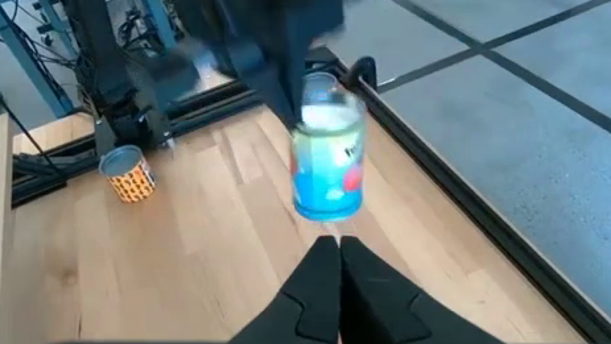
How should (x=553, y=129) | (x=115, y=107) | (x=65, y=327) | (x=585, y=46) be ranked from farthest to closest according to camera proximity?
(x=585, y=46) → (x=553, y=129) → (x=115, y=107) → (x=65, y=327)

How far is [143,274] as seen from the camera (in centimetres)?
53.9

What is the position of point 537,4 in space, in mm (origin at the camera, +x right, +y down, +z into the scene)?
(1347, -972, 2527)

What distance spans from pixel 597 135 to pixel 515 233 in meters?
1.579

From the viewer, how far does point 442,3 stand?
2.704m

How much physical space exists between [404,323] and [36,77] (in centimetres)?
215.9

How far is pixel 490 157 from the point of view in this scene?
5.693 ft

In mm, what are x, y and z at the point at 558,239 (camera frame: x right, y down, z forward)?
(841, 224, 1427)

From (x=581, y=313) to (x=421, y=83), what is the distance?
186.1cm

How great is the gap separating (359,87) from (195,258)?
15.29 inches

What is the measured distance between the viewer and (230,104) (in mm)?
749

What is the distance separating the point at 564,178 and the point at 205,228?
59.20 inches

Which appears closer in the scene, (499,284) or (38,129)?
(499,284)

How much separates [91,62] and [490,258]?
0.566 meters

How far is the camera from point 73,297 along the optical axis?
53.0 centimetres

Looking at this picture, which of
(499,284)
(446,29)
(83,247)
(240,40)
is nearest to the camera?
(240,40)

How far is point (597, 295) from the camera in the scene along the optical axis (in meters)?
1.272

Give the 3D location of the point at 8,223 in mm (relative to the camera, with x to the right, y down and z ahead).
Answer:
(-313, 54, 438)

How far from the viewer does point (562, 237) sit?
1.425 m

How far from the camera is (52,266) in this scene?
57.0 centimetres

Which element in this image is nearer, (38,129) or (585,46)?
(38,129)

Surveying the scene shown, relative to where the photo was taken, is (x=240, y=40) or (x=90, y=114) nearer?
(x=240, y=40)

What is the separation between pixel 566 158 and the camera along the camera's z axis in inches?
65.78
